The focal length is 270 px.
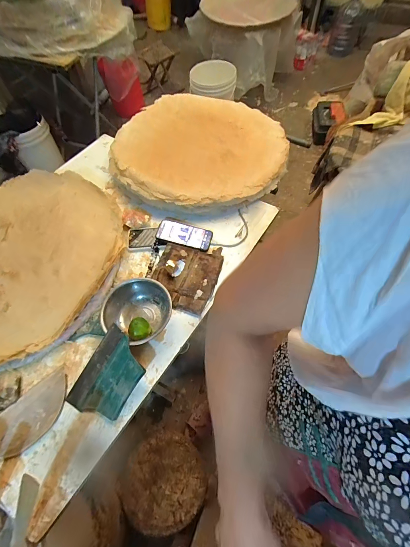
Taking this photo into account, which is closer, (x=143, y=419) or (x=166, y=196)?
(x=166, y=196)

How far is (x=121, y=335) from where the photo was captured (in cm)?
59.7

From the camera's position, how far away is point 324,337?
0.207 metres

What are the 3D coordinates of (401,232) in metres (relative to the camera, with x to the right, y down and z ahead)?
(0.099, -0.021, 0.136)

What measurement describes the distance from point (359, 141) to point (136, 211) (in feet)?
2.890

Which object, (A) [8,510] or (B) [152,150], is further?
(B) [152,150]

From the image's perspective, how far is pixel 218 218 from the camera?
856mm

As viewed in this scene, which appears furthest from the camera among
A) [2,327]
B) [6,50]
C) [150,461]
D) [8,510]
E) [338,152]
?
[6,50]

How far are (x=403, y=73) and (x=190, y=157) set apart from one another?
34.05 inches

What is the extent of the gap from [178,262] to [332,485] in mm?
549

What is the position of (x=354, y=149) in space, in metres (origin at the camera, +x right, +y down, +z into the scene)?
(0.569, -0.474, 1.027)

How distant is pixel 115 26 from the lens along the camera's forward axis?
5.389 feet

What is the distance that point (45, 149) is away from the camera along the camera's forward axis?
189.2cm

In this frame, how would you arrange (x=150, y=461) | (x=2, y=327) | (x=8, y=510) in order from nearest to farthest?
1. (x=8, y=510)
2. (x=2, y=327)
3. (x=150, y=461)

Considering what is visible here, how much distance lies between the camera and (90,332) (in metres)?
0.683

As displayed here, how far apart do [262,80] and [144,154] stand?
1.805 metres

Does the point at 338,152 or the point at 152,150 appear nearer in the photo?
the point at 152,150

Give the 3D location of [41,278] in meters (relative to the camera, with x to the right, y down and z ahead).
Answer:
(-0.452, 0.015, 0.742)

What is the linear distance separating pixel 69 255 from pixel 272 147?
0.740 meters

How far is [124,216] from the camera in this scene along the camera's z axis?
0.820 m

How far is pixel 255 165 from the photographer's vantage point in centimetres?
86.7

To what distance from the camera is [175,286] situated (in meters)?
0.714

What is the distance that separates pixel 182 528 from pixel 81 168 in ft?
4.145
